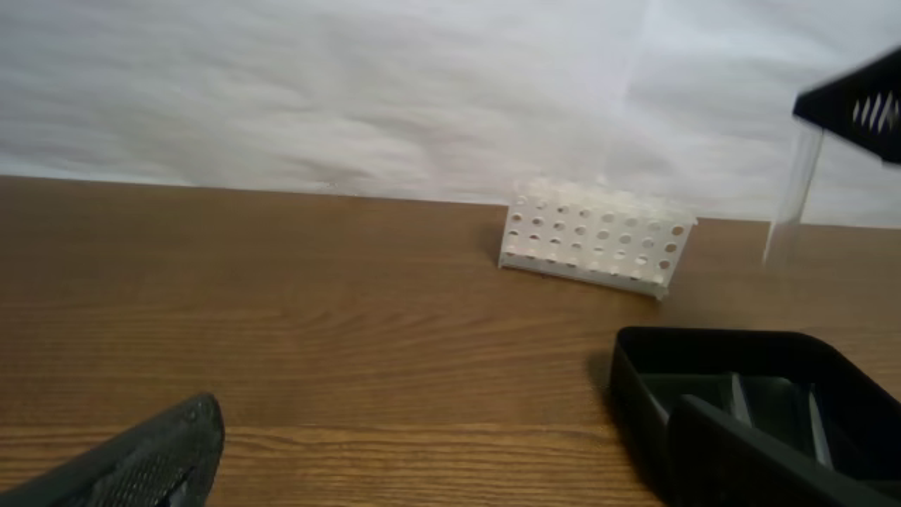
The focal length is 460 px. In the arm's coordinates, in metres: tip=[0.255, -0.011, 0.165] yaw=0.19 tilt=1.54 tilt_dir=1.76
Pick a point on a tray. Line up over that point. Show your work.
Tray: at (746, 402)
Going straight down, the gripper lands: below the image
Error right in the image ≈ 0.243 m
Error up in the image ≈ 0.205 m
Image right, in the arm's axes = (cos(yaw), sin(yaw)) = (cos(0.19), sin(0.19)) = (0.982, 0.189)
Image up, in the arm's axes = (-sin(yaw), cos(yaw)) = (-0.189, 0.982)
Move = error right × image right + error up × image up = 0.243 × (0.982, 0.189) + 0.205 × (-0.189, 0.982) = (0.200, 0.247) m
Goal = tip + move = (0.255, -0.011) + (0.200, 0.247) = (0.455, 0.236) m
Distance to move = √(0.200² + 0.247²) = 0.318 m
Already lined up (within 0.02 m)? 0.318 ≥ 0.02, so no
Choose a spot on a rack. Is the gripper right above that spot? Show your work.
Rack: at (597, 241)
Going straight down, the gripper lands: below the image
Error right in the image ≈ 0.155 m
Error up in the image ≈ 0.378 m
Image right, in the arm's axes = (cos(yaw), sin(yaw)) = (cos(0.19), sin(0.19)) = (0.982, 0.189)
Image up, in the arm's axes = (-sin(yaw), cos(yaw)) = (-0.189, 0.982)
Move = error right × image right + error up × image up = 0.155 × (0.982, 0.189) + 0.378 × (-0.189, 0.982) = (0.081, 0.400) m
Goal = tip + move = (0.255, -0.011) + (0.081, 0.400) = (0.336, 0.389) m
Distance to move = √(0.081² + 0.400²) = 0.408 m
Lined up (within 0.02 m)? 0.408 ≥ 0.02, so no
